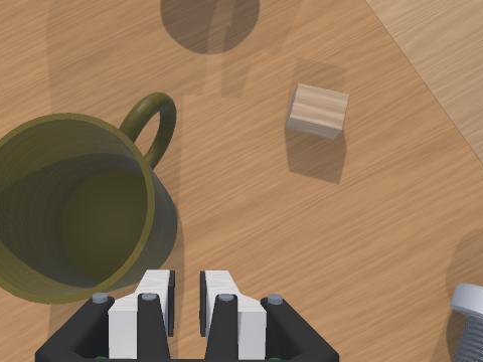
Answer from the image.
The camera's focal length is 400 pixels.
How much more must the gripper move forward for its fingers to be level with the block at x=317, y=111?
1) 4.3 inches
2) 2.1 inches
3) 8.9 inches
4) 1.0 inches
1
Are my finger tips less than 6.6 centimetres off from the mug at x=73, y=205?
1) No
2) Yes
1
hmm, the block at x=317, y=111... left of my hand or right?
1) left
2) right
2
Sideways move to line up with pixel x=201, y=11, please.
right 0.4 inches
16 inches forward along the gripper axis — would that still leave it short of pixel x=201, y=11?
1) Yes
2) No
2
